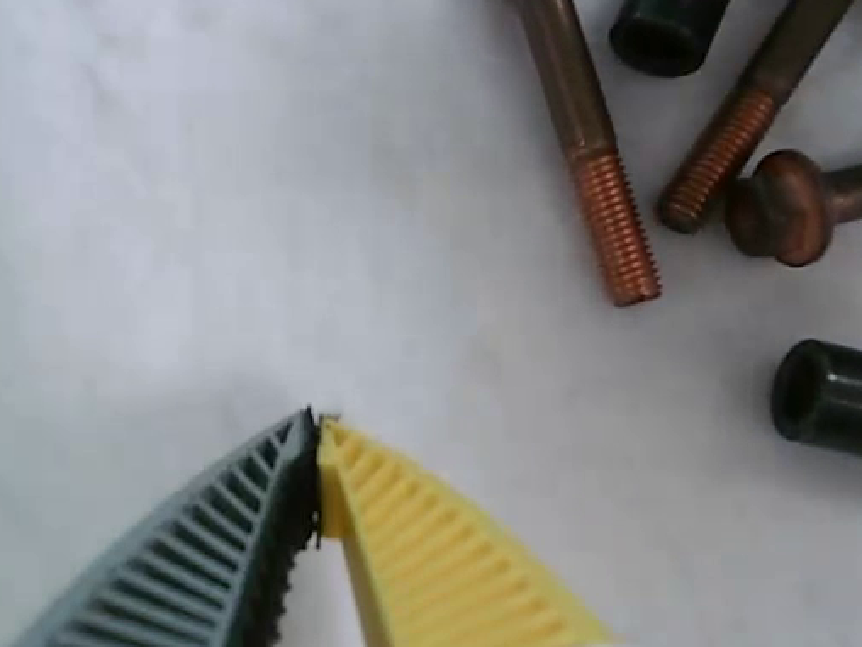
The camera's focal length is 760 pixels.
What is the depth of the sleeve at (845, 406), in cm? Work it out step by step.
Actual size ≈ 1.7 cm
Opposite edges: (836, 449), (858, 349)
Size in pixels = √((858 − 836)² + (449 − 349)²) = 102 px
Depth = focal length × actual size ÷ size in pixels = 760 × 1.7 ÷ 102 = 12.7 cm
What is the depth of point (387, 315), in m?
0.15
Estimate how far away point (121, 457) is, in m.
0.14
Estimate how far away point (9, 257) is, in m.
0.15
